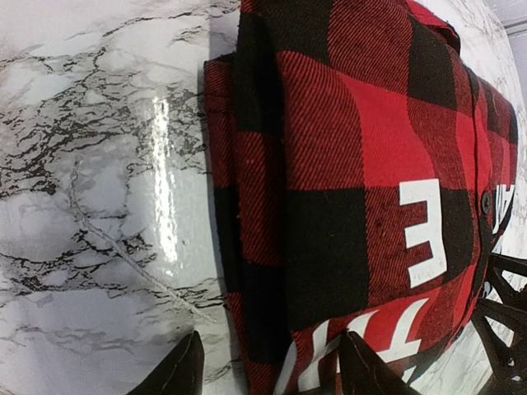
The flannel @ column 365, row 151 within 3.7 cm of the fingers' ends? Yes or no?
no

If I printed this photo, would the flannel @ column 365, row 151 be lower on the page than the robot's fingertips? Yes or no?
no

